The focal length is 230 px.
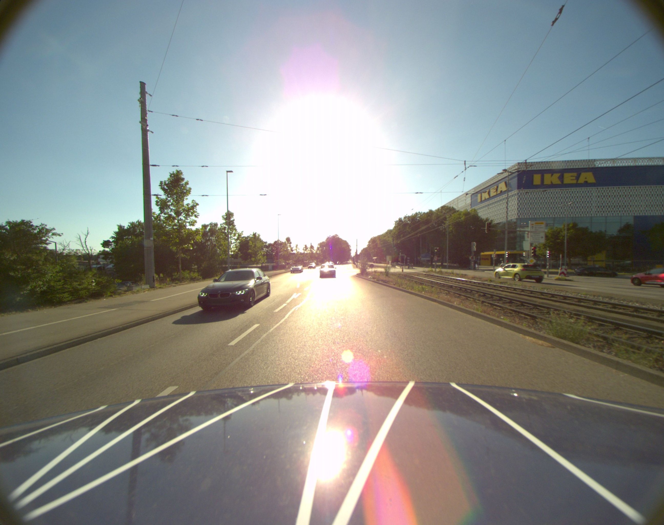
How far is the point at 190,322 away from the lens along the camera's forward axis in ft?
23.5

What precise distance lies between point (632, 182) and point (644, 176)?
3384 millimetres

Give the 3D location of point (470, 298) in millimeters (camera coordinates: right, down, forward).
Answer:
(6267, 1509, 10629)

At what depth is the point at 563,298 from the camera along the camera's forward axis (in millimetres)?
10837

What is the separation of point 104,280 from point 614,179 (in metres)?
113

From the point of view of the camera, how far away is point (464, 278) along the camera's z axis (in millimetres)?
22366

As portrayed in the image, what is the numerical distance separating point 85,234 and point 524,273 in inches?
1057

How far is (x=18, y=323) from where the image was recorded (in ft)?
21.6

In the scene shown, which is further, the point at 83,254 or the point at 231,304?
the point at 83,254

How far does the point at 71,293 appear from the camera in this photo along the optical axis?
9123 millimetres

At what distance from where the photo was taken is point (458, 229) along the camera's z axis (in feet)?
215

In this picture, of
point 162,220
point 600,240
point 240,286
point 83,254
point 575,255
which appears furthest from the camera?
point 575,255

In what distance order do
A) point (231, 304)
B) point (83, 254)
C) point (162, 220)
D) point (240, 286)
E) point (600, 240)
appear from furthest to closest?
1. point (600, 240)
2. point (162, 220)
3. point (83, 254)
4. point (240, 286)
5. point (231, 304)

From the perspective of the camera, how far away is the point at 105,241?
215ft

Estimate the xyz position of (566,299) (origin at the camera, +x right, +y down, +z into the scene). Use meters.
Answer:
(10.74, 1.59, 10.72)

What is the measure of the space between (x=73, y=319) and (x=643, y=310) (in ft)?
60.9

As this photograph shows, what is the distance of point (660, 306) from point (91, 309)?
2090 centimetres

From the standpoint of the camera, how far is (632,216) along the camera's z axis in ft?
226

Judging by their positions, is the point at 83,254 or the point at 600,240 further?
the point at 600,240

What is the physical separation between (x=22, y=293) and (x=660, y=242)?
330ft

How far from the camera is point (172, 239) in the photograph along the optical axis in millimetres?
17465

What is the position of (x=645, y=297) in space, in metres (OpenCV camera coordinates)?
(13.39, 1.39, 9.99)

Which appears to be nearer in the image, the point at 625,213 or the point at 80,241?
the point at 80,241
